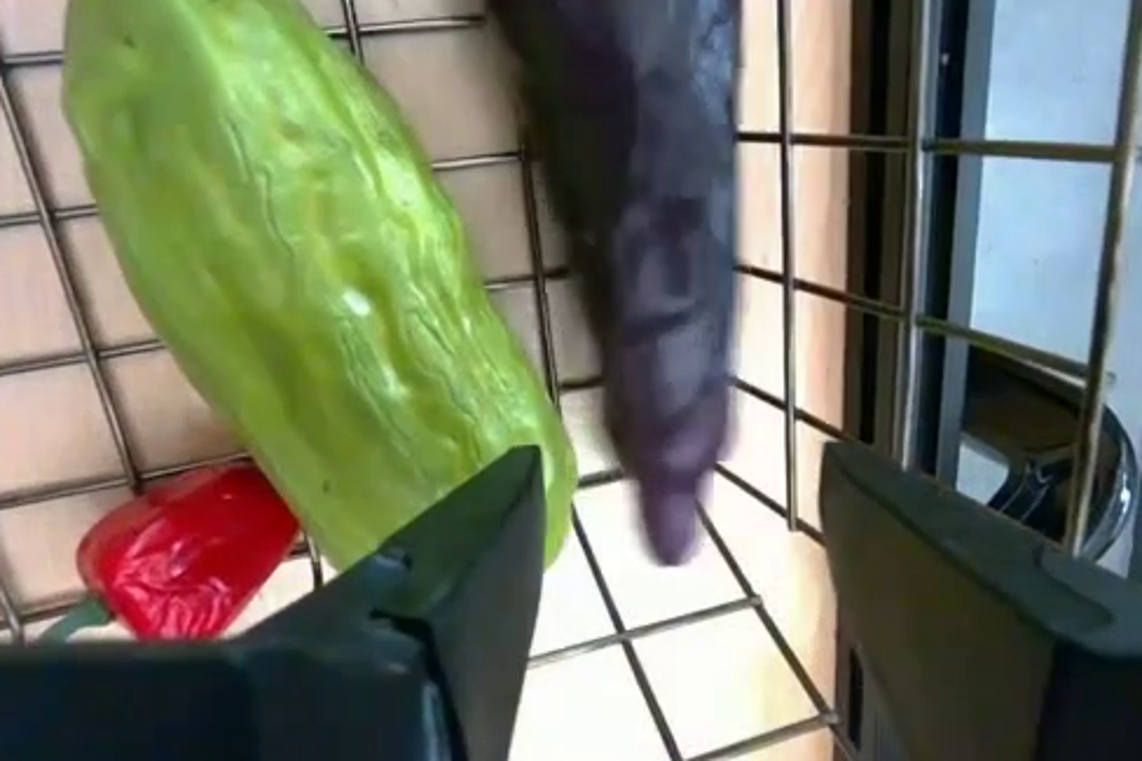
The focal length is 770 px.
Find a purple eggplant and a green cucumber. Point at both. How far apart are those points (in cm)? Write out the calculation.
Purple eggplant: at (637, 197), depth ≈ 12.6 cm
Green cucumber: at (300, 244), depth ≈ 10.4 cm
Gap in the image plane ≈ 4.8 cm
Depth gap = 12.6 - 10.4 = 2.2 cm
Straight-line distance = √(gap in the image plane² + depth gap²) = √(4.8² + 2.2²) = 5.3 cm
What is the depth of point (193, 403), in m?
0.149
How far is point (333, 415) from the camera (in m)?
0.108
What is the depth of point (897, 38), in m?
0.157
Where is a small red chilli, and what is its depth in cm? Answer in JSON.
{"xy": [183, 549], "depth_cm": 13.3}
